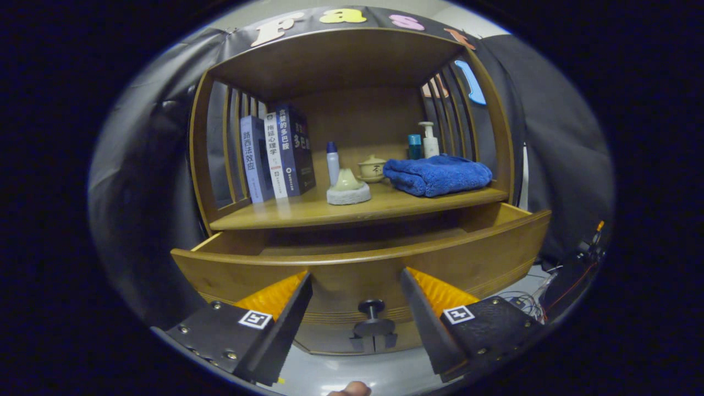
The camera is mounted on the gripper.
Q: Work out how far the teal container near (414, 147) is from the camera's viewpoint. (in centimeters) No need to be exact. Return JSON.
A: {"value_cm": 47}
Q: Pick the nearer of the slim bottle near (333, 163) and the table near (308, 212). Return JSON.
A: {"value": "table"}
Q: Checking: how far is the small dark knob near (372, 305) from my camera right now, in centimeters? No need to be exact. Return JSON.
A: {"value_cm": 14}
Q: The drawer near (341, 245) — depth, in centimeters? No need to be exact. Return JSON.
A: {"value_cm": 37}
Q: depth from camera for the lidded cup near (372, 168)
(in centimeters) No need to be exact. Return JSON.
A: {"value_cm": 45}
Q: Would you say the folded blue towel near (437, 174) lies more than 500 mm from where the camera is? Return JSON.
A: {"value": false}
